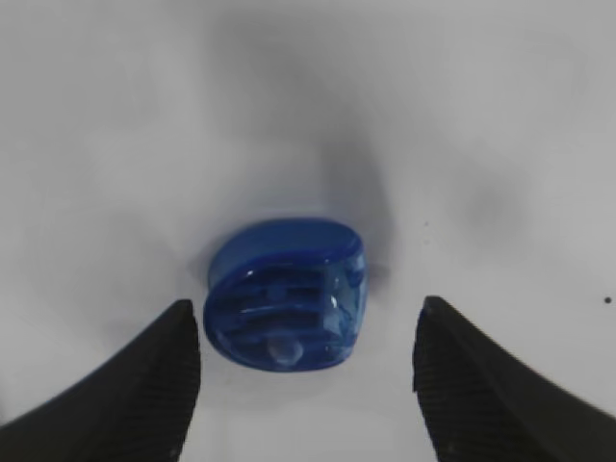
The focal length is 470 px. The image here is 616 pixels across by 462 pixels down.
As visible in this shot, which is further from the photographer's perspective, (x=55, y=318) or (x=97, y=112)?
(x=55, y=318)

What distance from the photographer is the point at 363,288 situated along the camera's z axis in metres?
0.118

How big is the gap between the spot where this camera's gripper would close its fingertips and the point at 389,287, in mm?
28

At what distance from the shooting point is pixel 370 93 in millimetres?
109

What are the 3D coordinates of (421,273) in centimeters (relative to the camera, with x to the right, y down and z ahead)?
(3.1, 1.7, 13.4)

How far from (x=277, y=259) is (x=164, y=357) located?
0.032m

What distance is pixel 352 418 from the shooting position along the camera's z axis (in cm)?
15.7

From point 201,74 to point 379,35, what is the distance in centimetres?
4.0

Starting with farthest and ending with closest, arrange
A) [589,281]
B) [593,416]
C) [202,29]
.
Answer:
[589,281]
[202,29]
[593,416]

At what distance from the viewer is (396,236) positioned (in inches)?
5.01

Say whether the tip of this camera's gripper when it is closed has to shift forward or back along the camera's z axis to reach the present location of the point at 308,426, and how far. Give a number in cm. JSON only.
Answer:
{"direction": "forward", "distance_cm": 3.5}

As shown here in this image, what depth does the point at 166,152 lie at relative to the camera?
0.110 meters

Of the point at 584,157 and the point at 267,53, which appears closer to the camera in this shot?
the point at 267,53

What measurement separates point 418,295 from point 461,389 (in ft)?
0.161

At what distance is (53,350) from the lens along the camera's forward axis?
13.1cm

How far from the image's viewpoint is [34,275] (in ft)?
0.393

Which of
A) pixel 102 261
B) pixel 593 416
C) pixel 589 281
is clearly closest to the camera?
pixel 593 416

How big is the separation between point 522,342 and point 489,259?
3.6 cm

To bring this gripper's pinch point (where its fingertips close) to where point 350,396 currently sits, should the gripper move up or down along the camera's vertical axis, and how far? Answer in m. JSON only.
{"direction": "down", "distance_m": 0.033}

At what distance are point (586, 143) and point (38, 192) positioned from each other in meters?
0.134

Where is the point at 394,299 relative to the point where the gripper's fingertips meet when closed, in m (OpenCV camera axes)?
(0.025, 0.000, 0.016)

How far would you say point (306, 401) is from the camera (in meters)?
0.151

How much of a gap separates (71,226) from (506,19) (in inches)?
4.40

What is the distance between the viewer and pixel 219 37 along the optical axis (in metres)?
0.100

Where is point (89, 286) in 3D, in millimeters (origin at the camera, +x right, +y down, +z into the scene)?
(-57, 19, 123)

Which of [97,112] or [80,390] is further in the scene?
[97,112]

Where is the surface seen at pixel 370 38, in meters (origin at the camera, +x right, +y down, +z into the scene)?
(0.013, -0.038, 0.104)
